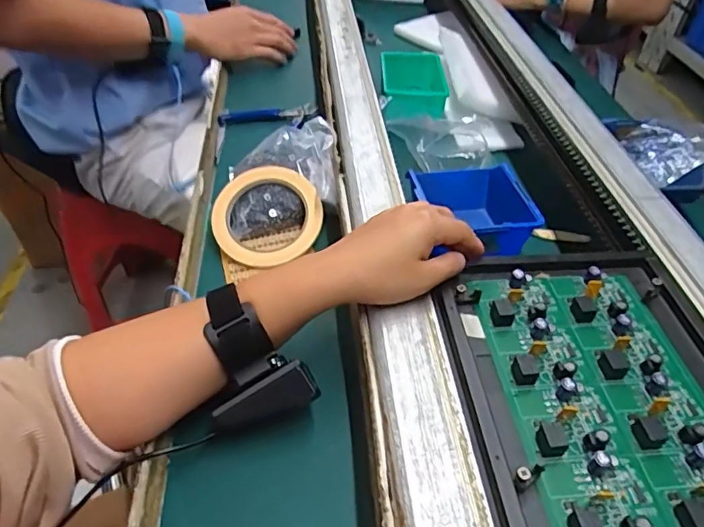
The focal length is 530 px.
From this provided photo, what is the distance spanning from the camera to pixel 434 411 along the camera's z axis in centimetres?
32.0

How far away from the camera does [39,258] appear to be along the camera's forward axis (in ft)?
4.93

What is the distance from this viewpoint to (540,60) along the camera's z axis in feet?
2.37

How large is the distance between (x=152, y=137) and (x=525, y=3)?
2.815 feet

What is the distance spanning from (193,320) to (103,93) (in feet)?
1.84

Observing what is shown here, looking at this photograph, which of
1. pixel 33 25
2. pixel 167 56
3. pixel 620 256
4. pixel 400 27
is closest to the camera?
pixel 620 256

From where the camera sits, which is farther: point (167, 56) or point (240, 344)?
point (167, 56)

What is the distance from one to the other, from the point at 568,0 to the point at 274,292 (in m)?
1.03

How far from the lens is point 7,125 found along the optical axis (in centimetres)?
93.5

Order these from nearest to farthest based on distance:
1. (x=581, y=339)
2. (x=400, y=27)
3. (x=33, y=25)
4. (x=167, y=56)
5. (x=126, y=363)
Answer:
(x=126, y=363) → (x=581, y=339) → (x=33, y=25) → (x=167, y=56) → (x=400, y=27)

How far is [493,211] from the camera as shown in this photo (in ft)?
2.23

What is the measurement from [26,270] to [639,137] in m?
1.57

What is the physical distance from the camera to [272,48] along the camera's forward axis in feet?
2.69

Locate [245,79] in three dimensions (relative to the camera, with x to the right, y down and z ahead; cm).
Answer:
(-16.6, -28.7, 82.4)

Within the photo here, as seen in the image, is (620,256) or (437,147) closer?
(620,256)

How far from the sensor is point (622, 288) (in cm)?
42.4

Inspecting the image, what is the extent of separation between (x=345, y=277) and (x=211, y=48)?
22.20 inches

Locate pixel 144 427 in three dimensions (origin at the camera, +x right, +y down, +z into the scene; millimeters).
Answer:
(-136, 108, 346)

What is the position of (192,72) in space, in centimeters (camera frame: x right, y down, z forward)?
(-25.8, -30.9, 85.5)

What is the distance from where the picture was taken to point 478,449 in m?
0.31

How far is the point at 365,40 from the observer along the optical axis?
3.411 ft

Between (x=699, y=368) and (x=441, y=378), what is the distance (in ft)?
0.62

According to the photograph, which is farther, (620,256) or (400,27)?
(400,27)
